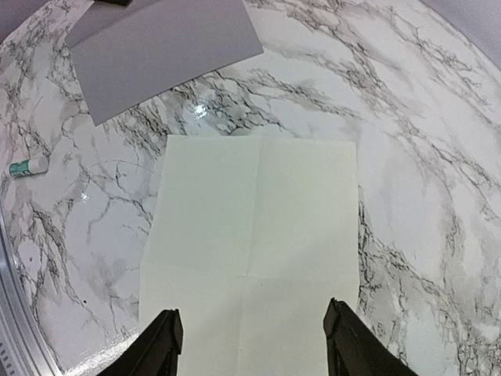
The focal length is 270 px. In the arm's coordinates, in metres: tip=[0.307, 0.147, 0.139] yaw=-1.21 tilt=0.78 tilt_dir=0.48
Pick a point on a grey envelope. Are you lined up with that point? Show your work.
Grey envelope: at (135, 51)
Spot straight below the gripper: (263, 296)
Offset right in the image: about -0.139 m
Offset up in the image: about 0.260 m
Image right, in the arm's axes = (cos(yaw), sin(yaw)) = (cos(-1.21), sin(-1.21)) = (0.353, -0.936)
Image up, in the arm's axes = (-sin(yaw), cos(yaw)) = (0.936, 0.353)
Move = offset right * image right + offset up * image up = -0.139 * (0.353, -0.936) + 0.260 * (0.936, 0.353) = (0.194, 0.222) m
Target = tip + move = (0.307, 0.147) + (0.194, 0.222) = (0.501, 0.369) m
Length of the move = sqrt(0.194^2 + 0.222^2) = 0.295 m
Lined up (within 0.02 m)? 0.295 >= 0.02, so no
